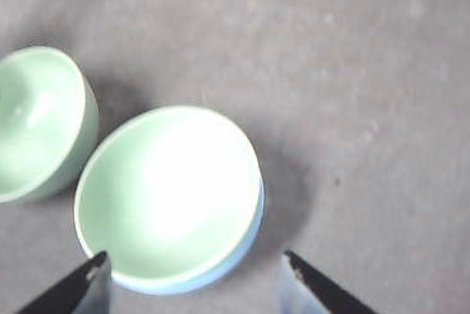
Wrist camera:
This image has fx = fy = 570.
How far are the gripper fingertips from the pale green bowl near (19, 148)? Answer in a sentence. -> Distance from the claw tips to the pale green bowl near (19, 148) is estimated at 16.1 inches.
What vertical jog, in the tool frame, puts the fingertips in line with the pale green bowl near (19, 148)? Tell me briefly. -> It's 4.1 inches down in the gripper's frame.
